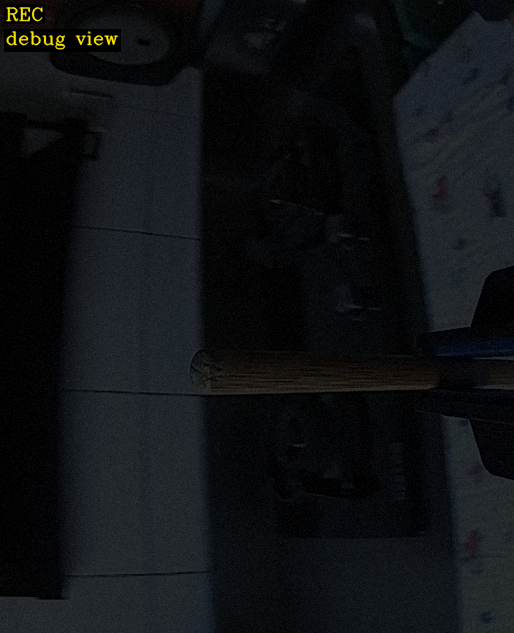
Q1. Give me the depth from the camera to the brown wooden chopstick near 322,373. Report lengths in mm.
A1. 99mm

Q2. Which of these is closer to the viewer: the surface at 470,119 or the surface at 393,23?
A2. the surface at 470,119

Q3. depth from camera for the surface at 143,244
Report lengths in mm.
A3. 1129mm

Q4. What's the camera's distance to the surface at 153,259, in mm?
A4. 1127mm

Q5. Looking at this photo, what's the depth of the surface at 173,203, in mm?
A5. 1187mm

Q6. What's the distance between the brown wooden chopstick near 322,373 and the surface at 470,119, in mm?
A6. 559mm

